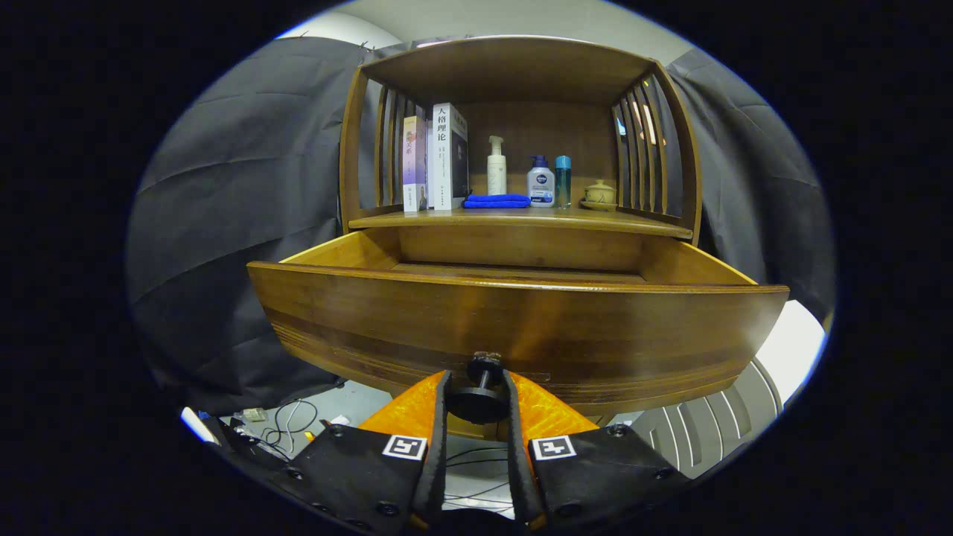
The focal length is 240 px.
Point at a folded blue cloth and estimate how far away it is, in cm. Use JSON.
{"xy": [496, 199], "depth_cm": 47.8}
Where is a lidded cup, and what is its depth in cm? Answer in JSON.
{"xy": [599, 193], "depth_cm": 48.7}
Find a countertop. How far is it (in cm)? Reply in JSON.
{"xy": [522, 219], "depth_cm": 30.7}
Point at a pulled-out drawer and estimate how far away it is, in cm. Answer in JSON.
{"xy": [514, 328], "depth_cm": 14.1}
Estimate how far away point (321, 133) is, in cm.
67.8
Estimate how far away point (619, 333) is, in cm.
13.2
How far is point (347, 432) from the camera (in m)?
0.063
